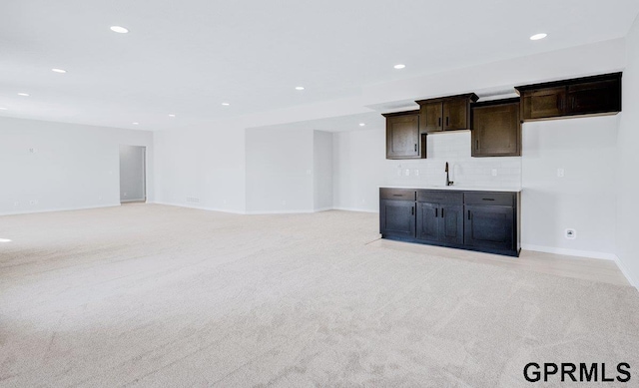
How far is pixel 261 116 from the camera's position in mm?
8477

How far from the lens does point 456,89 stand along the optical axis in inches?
191

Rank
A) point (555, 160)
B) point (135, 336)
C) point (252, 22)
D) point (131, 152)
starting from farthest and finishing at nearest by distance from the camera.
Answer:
point (131, 152), point (555, 160), point (252, 22), point (135, 336)

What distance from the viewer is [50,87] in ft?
19.0

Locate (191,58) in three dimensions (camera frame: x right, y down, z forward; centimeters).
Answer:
(-163, -173, 436)

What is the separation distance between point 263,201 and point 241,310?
6461 millimetres

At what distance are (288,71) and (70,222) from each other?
6096 millimetres

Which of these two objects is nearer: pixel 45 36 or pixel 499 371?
pixel 499 371

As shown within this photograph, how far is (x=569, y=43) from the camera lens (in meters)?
3.90

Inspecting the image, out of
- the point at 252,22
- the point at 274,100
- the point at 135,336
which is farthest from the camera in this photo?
the point at 274,100

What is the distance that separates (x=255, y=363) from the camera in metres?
2.03

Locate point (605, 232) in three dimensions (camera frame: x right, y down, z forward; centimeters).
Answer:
(360, 49, 432)

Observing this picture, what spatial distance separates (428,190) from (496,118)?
137 cm

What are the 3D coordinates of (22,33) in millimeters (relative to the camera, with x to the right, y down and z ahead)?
(-3084, -1669, 3559)

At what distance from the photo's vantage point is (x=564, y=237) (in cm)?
461

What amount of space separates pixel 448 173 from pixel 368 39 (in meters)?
2.79

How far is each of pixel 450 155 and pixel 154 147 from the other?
1018 centimetres

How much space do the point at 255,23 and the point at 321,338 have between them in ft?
9.62

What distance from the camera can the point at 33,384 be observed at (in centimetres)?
181

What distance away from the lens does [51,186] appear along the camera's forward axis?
378 inches

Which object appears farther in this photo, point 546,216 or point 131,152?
point 131,152

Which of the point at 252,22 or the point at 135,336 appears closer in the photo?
the point at 135,336

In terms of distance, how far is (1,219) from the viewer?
8.00 meters
